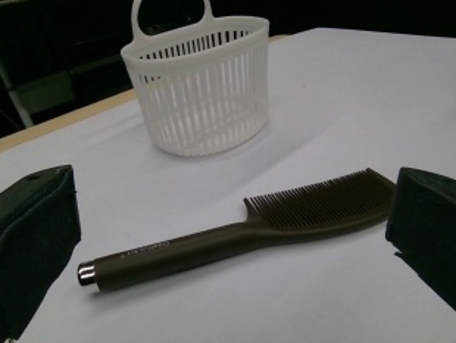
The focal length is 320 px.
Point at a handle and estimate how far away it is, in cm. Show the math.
Pixel: (137, 265)
Opposite edges: (80, 280), (262, 232)
Size in pixels = √((262 − 80)² + (280 − 232)²) = 188 px
Actual size ≈ 10.9 cm
Distance = focal length × actual size / size in pixels = 320 × 10.9 / 188 = 18.6 cm
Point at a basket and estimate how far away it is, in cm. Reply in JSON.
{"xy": [196, 65], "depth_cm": 23.7}
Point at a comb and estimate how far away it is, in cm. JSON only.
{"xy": [328, 209], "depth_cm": 21.3}
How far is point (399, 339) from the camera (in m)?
0.147
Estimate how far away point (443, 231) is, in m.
0.073
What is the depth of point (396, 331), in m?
0.150
